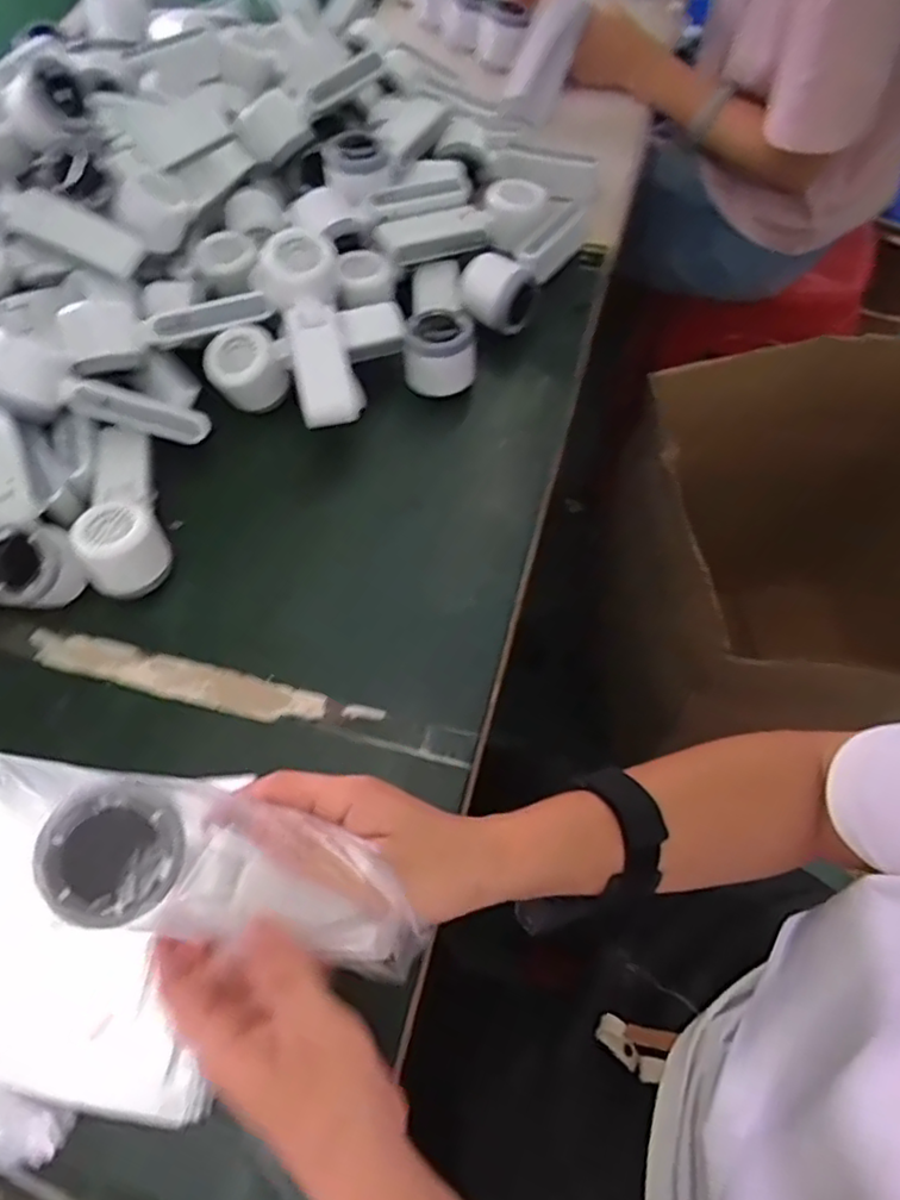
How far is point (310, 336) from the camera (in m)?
0.59
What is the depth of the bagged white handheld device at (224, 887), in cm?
32.3
